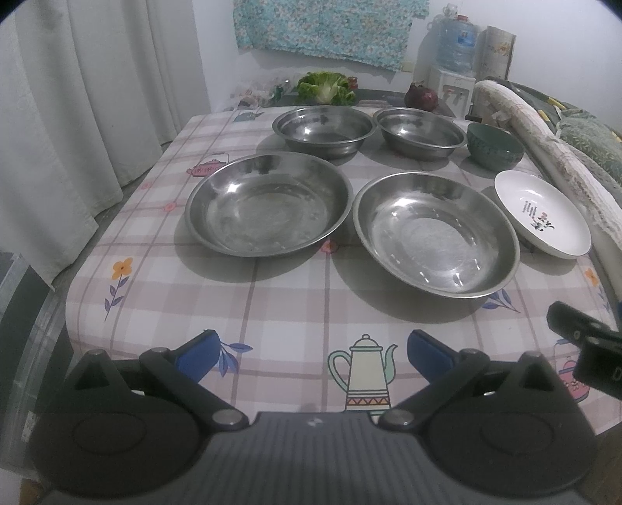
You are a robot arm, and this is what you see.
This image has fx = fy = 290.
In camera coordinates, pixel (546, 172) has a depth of four hundred sixty-one millimetres.
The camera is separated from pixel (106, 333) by two hundred forty-six millimetres.
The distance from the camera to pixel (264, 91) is one thousand eight hundred twenty-three millimetres.
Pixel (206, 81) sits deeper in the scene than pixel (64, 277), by five hundred twenty-eight millimetres.
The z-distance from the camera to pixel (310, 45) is one thousand six hundred forty-eight millimetres.
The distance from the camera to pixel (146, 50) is one thousand ninety-five millimetres.
